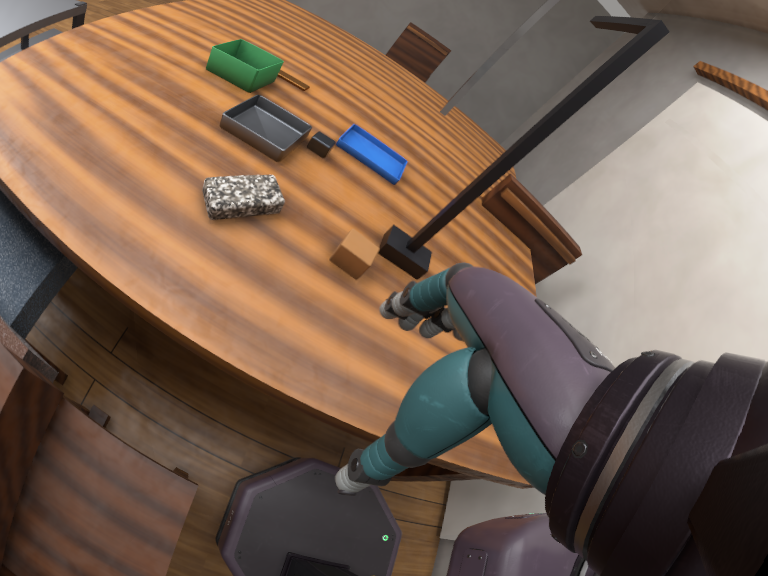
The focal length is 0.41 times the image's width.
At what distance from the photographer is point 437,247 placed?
73.5 centimetres

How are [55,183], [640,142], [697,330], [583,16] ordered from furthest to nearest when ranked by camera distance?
1. [583,16]
2. [640,142]
3. [697,330]
4. [55,183]

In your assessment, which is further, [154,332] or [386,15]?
[386,15]

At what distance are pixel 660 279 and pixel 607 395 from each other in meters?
1.221

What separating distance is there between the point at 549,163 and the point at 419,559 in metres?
2.504

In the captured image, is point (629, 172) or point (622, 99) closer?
point (629, 172)

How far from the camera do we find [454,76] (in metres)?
3.545

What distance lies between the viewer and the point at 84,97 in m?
0.359

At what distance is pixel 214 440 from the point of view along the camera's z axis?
85.2 centimetres

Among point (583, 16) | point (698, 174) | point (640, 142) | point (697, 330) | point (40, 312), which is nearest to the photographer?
point (40, 312)

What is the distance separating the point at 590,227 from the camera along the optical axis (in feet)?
4.237

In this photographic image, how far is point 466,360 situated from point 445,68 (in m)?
4.561

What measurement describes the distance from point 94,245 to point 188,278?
156 millimetres

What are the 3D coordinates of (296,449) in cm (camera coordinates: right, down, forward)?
(-30.7, 56.7, 99.2)

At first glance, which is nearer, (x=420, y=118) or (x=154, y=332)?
(x=154, y=332)

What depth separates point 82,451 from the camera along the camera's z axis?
0.329 meters

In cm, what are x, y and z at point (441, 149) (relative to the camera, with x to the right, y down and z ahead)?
(20.7, -49.9, 106.2)

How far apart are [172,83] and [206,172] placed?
1.059ft

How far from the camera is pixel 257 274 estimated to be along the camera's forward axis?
446 millimetres

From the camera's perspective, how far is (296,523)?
656 millimetres

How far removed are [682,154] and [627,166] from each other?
0.333 metres

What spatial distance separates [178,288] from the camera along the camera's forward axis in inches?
14.37

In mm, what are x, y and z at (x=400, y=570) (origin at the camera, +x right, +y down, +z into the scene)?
(66, 1124, 915)
